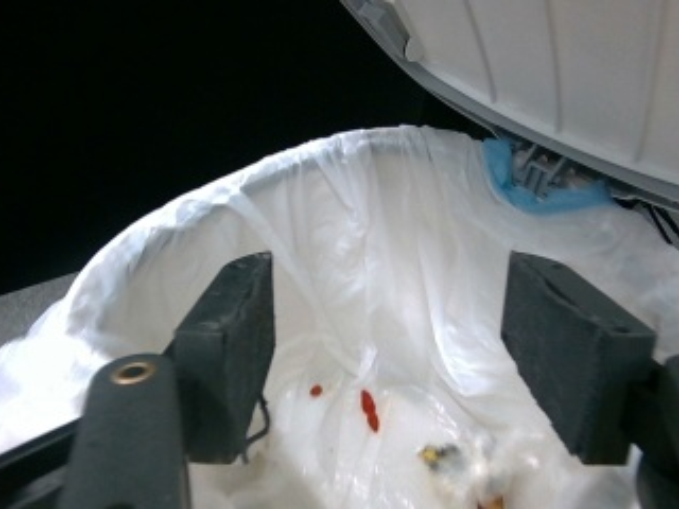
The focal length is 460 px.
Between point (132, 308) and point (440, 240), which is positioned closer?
point (132, 308)

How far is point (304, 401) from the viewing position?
325 millimetres

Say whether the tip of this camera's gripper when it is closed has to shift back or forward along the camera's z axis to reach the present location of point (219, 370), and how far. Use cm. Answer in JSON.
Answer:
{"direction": "back", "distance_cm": 4.2}

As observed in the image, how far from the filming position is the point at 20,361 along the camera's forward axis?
14.3cm

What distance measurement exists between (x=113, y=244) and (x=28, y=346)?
4.4 centimetres

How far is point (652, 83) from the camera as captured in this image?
12.8 centimetres

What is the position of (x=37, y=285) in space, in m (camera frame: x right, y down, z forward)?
(-0.847, 0.086, 1.304)

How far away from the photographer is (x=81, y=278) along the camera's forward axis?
0.159m

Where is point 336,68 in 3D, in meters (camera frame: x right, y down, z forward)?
(-0.005, -0.359, 0.890)

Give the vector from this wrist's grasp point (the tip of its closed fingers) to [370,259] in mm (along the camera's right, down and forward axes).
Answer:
(7, -3, 167)

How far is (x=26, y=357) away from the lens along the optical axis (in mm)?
143

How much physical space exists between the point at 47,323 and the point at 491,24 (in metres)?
0.179

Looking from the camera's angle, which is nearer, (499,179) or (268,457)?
(499,179)

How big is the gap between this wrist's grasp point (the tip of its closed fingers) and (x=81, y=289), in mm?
107

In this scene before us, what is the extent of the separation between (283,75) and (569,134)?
77.1cm

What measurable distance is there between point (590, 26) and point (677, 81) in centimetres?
2.7

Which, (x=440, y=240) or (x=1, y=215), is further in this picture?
(x=1, y=215)

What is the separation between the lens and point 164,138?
35.59 inches

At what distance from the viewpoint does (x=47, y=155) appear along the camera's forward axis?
90.1 centimetres

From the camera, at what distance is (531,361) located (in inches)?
3.47

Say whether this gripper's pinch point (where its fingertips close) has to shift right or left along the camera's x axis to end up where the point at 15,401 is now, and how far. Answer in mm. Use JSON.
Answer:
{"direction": "left", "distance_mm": 110}

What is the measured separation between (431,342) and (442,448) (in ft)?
0.221

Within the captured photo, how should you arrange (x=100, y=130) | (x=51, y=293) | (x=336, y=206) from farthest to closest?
(x=51, y=293), (x=100, y=130), (x=336, y=206)

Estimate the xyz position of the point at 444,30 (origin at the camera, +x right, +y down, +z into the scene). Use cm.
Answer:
(4.2, -8.8, 18.0)

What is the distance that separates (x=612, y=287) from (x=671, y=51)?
3.66 inches

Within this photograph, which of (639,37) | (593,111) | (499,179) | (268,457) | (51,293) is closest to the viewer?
(639,37)

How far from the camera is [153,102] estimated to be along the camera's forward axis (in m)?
0.850
